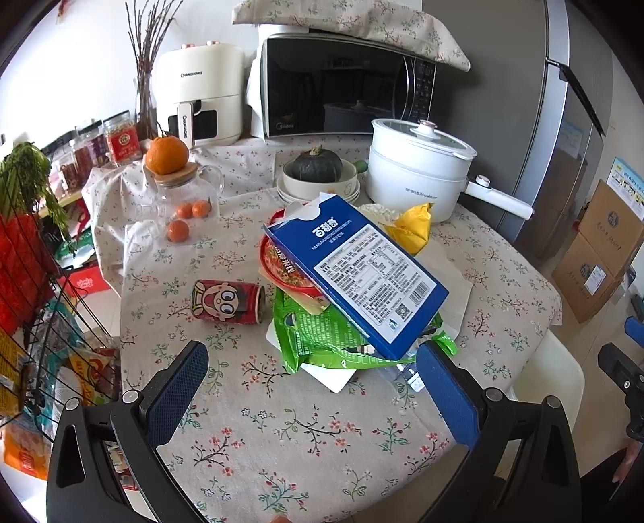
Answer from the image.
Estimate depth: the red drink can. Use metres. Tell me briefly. Roughly 0.269m from the viewpoint.
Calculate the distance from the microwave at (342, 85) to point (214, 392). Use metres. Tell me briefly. Just about 0.630m.
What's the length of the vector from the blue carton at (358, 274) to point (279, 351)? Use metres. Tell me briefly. 0.137m
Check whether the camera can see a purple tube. No.
